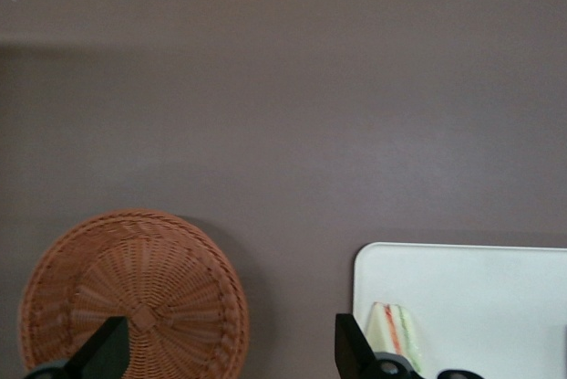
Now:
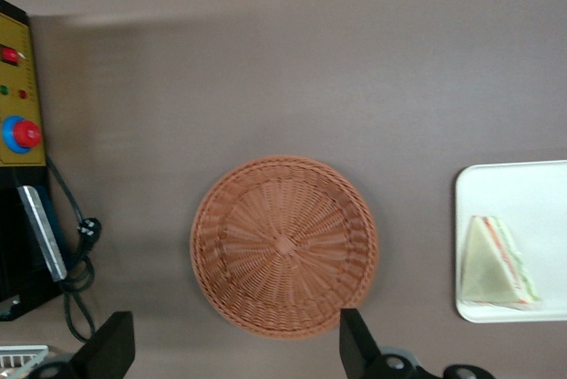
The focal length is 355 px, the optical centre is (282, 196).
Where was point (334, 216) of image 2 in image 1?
[207, 288]
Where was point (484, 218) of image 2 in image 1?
[386, 307]
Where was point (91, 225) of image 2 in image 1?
out of view
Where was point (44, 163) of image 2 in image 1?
out of view
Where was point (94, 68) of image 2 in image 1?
out of view
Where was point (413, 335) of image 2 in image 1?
out of view
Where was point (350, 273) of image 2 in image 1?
[218, 361]
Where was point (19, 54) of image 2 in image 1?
out of view
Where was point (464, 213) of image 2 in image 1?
[363, 298]
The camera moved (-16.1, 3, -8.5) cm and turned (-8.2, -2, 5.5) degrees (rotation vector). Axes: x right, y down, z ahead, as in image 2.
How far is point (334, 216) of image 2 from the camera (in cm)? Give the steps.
In image 1: (207, 288)
Lens distortion: small
Without the rotation = (207, 288) rotated by (8.2, 2, -5.5) degrees = (228, 241)
Shift in x = 228 - 334 = -106 px
Pixels from centre = 228 - 282 = -54 px
Depth = (focal length · move right - pixels from centre · move ahead) / shift = (355 · (-16.1) - (-54) · (-8.5)) / (-106) = (-5715.5 - 459) / (-106) = -6174.5 / (-106) = 58.2 cm
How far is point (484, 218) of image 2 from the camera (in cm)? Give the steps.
In image 1: (386, 307)
Lens distortion: small
Without the rotation = (386, 307) rotated by (8.2, 2, -5.5) degrees = (404, 244)
Shift in x = 404 - 484 = -80 px
Pixels from centre = 404 - 282 = 122 px
Depth = (focal length · move right - pixels from centre · move ahead) / shift = (355 · (-16.1) - 122 · (-8.5)) / (-80) = (-5715.5 - (-1037)) / (-80) = -4678.5 / (-80) = 58.5 cm
